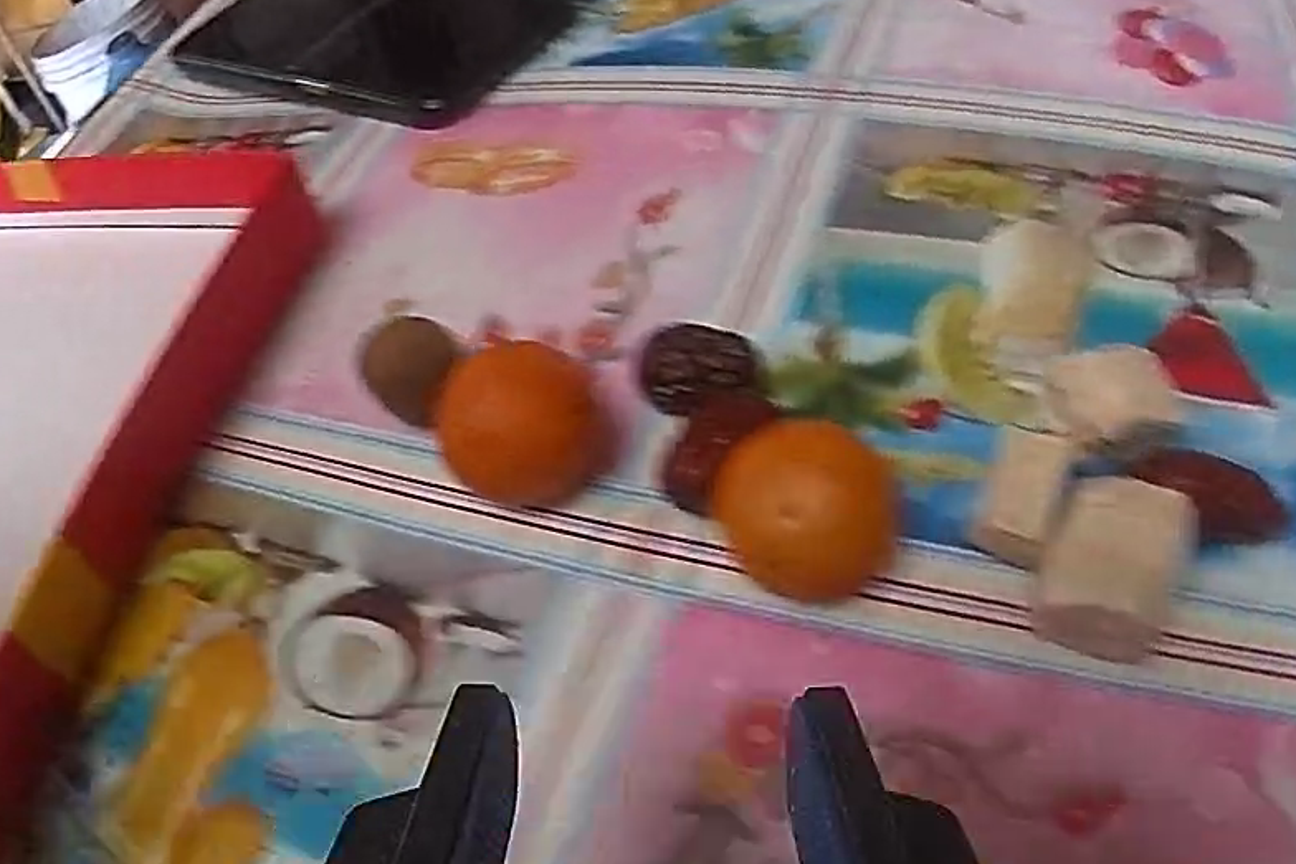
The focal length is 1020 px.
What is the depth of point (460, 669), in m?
0.186
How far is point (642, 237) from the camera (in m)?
0.250
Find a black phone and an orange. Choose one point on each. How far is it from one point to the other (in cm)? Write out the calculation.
Black phone: at (412, 48), depth ≈ 32.1 cm
Orange: at (807, 494), depth ≈ 16.6 cm
Offset across the image ≈ 17.9 cm
Depth offset = 32.1 − 16.6 = 15.5 cm
Total distance = √(offset across the image² + depth offset²) = √(17.9² + 15.5²) = 23.7 cm
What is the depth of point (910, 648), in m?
0.170
